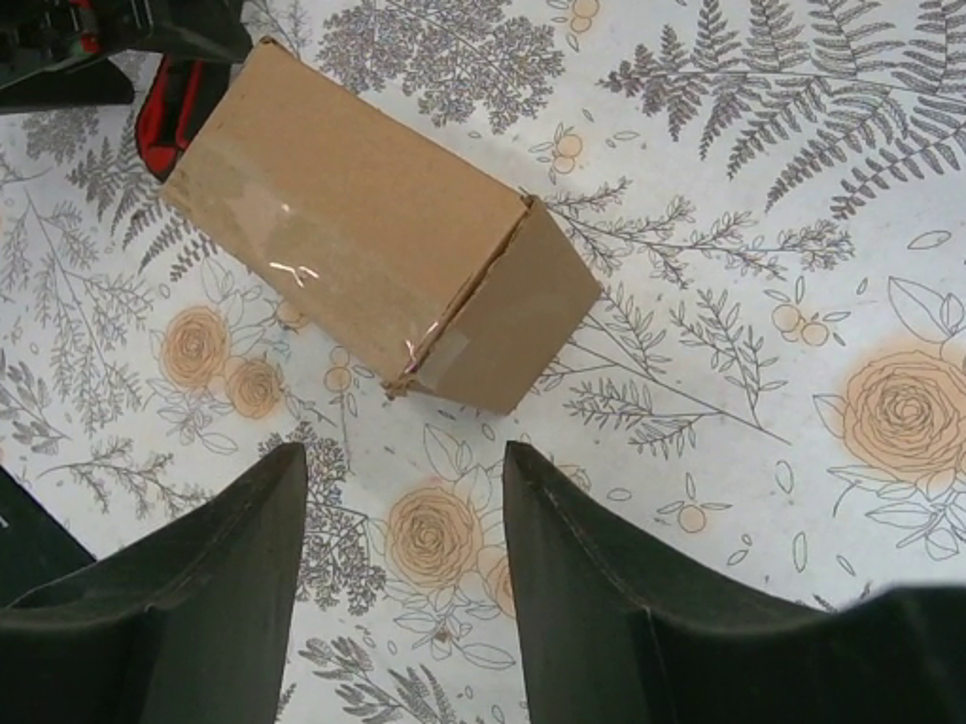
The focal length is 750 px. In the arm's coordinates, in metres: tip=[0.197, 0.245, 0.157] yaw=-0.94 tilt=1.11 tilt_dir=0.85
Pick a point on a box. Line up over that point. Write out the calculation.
Box: pixel (437, 271)
Going straight down, the gripper lands at: (560, 481)
Gap right in the image ≈ -0.008 m
Gap up in the image ≈ 0.052 m
Image right, in the arm's axes = (cos(yaw), sin(yaw)) = (cos(-0.94), sin(-0.94)) = (0.590, -0.808)
Image up, in the arm's axes = (-sin(yaw), cos(yaw)) = (0.808, 0.590)
Move = gap right × image right + gap up × image up = -0.008 × (0.590, -0.808) + 0.052 × (0.808, 0.590) = (0.037, 0.037) m
New position = tip + move = (0.197, 0.245) + (0.037, 0.037) = (0.234, 0.282) m
Distance to move = √(0.037² + 0.037²) = 0.052 m
Lined up already (within 0.02 m)? 0.052 ≥ 0.02, so no
